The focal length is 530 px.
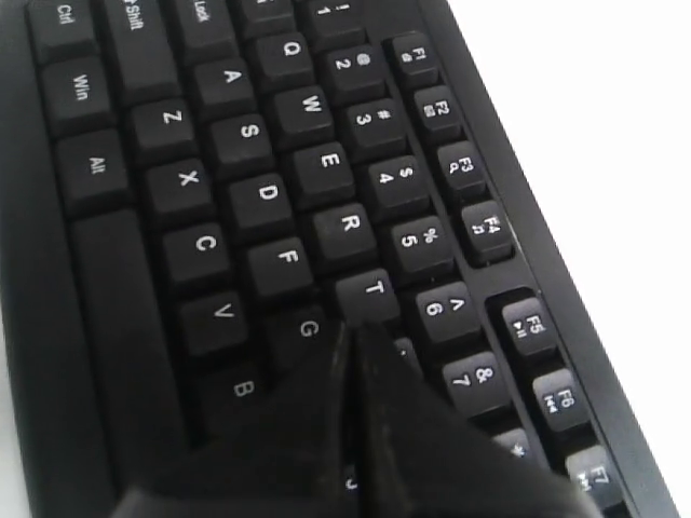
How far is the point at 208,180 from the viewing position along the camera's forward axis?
5.60 inches

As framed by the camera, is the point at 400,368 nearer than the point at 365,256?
Yes

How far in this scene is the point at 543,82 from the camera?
0.640 feet

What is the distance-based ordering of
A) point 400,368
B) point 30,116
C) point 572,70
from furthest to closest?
point 572,70 → point 30,116 → point 400,368

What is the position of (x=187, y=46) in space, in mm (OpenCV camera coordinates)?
(-45, -54, 152)

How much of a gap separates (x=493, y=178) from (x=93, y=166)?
0.356 feet

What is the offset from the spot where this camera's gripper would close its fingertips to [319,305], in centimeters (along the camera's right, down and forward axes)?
(-0.8, -1.6, 1.4)

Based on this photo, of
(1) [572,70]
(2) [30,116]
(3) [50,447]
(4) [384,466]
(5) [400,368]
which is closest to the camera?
(4) [384,466]

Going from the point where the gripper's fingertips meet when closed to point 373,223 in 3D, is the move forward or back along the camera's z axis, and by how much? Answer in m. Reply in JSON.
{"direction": "forward", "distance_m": 0.025}

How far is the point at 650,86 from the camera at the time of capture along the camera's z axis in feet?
0.664

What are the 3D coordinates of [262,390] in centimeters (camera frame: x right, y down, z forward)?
(-1.9, 3.6, 12.6)

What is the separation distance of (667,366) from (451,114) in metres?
0.103

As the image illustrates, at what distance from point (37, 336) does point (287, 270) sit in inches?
2.41

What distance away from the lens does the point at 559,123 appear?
0.190m

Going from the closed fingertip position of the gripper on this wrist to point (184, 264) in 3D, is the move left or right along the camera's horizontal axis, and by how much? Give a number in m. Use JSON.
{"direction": "left", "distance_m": 0.042}

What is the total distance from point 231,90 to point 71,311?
7.1 cm

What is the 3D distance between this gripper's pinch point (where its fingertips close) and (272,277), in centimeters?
3.4

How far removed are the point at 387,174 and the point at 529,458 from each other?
0.259ft

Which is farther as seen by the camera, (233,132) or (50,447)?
(233,132)

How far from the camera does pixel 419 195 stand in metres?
0.145

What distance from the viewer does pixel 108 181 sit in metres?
0.138

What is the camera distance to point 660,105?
200 millimetres

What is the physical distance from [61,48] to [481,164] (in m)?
0.122

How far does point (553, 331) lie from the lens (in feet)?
0.451

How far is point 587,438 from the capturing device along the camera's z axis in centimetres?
13.1

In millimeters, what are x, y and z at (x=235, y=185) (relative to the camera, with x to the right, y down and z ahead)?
(-29, -14, 140)

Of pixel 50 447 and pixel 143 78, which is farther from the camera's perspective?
pixel 143 78
